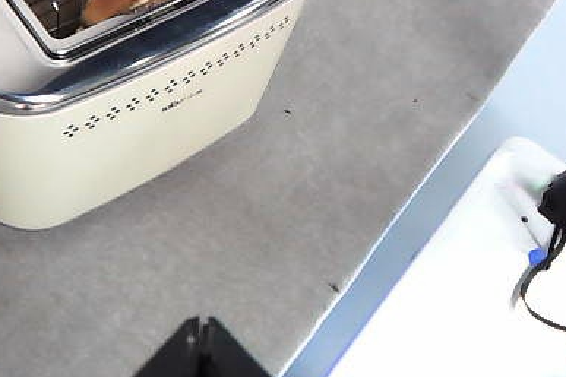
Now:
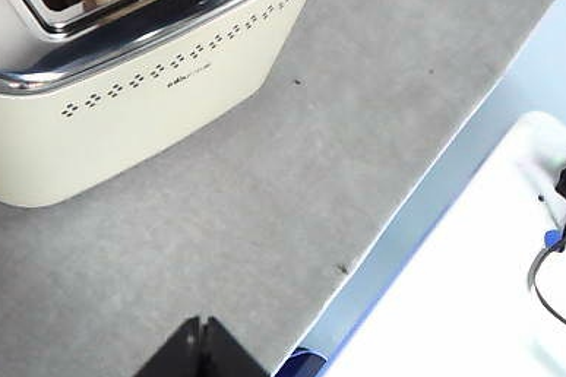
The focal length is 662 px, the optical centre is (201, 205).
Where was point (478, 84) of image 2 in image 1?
[461, 111]
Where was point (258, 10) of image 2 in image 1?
[245, 39]
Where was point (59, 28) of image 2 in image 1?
[61, 54]
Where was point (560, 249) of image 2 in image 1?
[547, 266]
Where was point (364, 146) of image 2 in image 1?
[353, 171]
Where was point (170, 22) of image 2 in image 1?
[164, 49]
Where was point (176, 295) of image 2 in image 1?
[173, 314]
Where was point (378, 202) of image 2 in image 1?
[367, 223]
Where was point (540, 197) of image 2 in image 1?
[523, 219]
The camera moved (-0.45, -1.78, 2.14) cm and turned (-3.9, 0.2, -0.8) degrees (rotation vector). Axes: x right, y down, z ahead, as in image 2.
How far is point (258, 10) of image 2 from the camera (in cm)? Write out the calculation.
Same point in image 1: (245, 39)
Lens distortion: small
Without the rotation = (245, 39) rotated by (3.9, -0.2, 0.8) degrees = (246, -9)
Disparity in y = -9 - 10 = -19 px
Pixels from centre = -9 - 205 = -214 px
Depth = (focal length · move down - pixels from centre · move ahead) / disparity = (662 · (-1.78) - (-214) · 2.14) / (-19) = (-1178.36 - (-457.96)) / (-19) = -720.4 / (-19) = 37.9 cm
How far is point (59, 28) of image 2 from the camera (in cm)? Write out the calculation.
Same point in image 1: (61, 54)
Lens distortion: small
Without the rotation = (61, 54) rotated by (3.9, -0.2, 0.8) degrees = (58, 4)
Disparity in y = 4 - 28 = -24 px
Pixels from centre = 4 - 205 = -201 px
Depth = (focal length · move down - pixels from centre · move ahead) / disparity = (662 · (-1.78) - (-201) · 2.14) / (-24) = (-1178.36 - (-430.14)) / (-24) = -748.22 / (-24) = 31.2 cm
